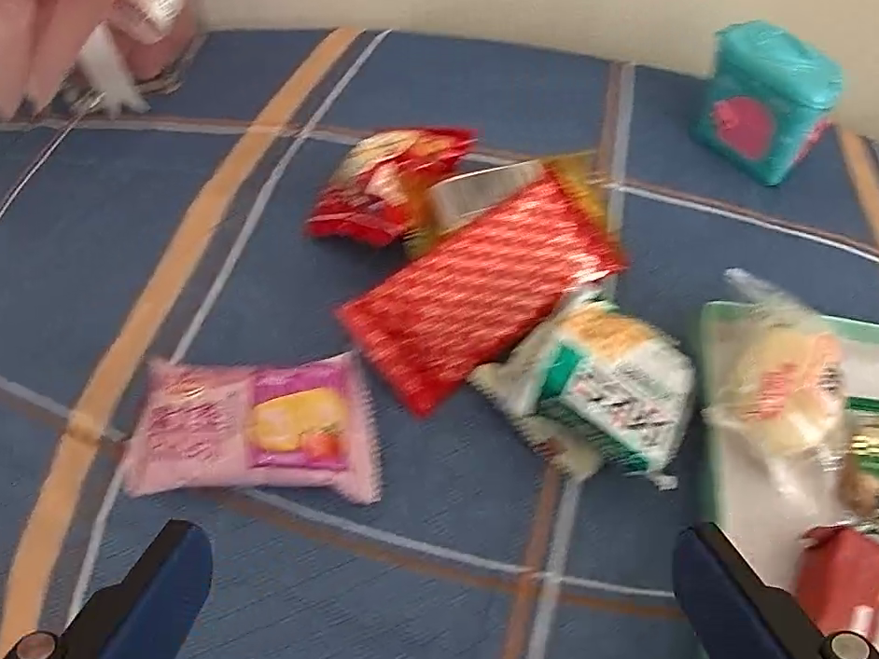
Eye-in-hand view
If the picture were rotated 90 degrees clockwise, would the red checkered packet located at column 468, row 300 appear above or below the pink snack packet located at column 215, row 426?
Below
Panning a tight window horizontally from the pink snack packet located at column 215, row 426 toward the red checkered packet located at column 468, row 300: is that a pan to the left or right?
Right
